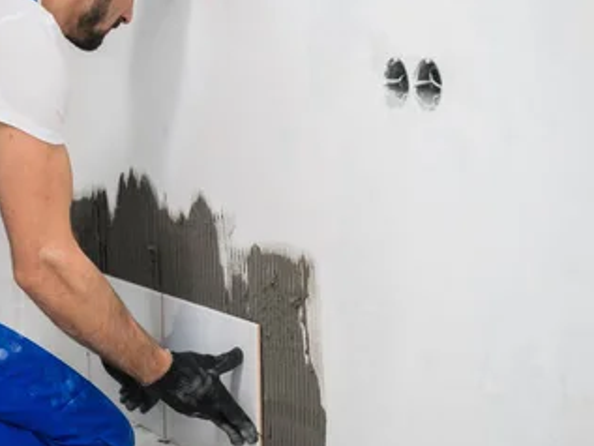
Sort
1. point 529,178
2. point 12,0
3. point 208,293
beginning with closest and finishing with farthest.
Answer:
point 529,178 < point 12,0 < point 208,293

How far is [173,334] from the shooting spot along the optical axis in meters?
2.22

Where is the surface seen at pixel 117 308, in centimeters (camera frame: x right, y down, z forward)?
(-32, 15, 188)

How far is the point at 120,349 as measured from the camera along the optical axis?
1897mm

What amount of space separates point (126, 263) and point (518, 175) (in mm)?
1155

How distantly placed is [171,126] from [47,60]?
503 mm

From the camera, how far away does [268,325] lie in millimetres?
1957

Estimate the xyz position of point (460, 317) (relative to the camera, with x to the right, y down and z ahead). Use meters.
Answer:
(0.24, 0.14, 1.58)

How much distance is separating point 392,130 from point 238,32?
1.45 feet

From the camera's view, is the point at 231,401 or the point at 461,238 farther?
the point at 231,401

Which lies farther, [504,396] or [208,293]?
[208,293]

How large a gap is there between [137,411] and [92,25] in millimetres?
896

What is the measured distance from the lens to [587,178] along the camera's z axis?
1370 millimetres

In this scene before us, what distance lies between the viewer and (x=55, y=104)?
67.8 inches

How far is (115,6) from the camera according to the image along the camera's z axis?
1.97 m

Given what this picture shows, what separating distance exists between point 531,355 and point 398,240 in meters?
0.29

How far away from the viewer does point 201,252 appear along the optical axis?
2.13 m

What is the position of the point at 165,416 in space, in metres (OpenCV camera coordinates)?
(-0.28, 0.42, 2.31)

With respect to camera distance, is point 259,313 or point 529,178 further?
point 259,313

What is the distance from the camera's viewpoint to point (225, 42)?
1.99m

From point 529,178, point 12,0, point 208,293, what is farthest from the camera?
point 208,293

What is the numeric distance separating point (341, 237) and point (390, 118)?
233mm

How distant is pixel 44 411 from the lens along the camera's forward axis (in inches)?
76.2
